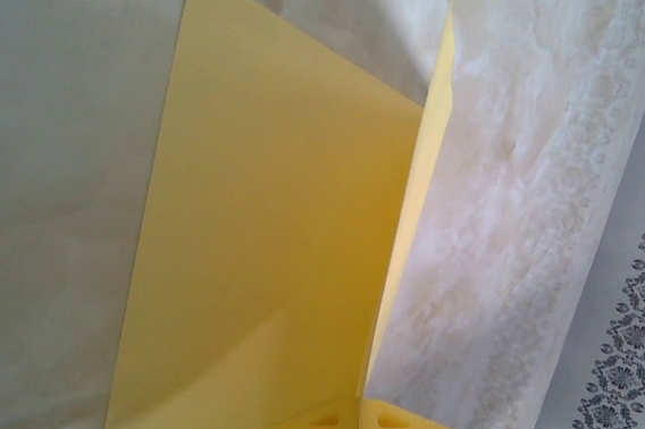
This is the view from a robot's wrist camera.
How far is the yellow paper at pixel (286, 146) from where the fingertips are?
Roughly 6.2 cm
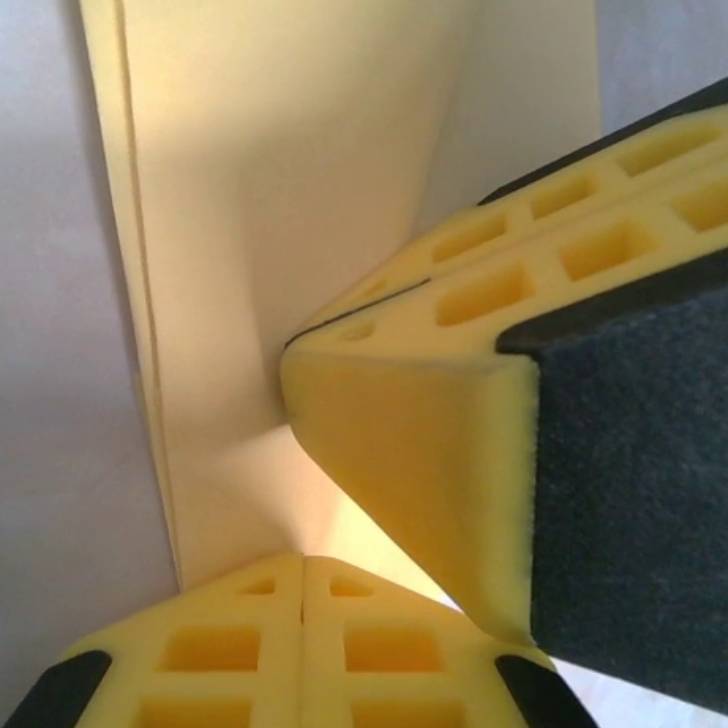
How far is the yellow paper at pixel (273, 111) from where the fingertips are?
Roughly 6.8 cm
